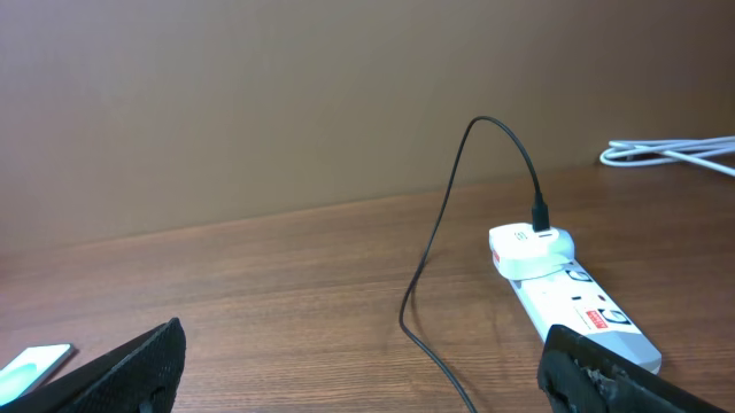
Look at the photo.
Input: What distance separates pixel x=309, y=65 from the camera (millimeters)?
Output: The depth is 555 mm.
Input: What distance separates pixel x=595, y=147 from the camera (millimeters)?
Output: The depth is 579 mm.
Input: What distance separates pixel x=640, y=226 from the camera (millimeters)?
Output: The depth is 419 mm.
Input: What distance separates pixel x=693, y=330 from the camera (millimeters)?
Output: The depth is 286 mm.
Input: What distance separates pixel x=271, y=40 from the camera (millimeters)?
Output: The depth is 543 mm.
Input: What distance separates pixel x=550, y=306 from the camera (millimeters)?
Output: The depth is 307 mm.
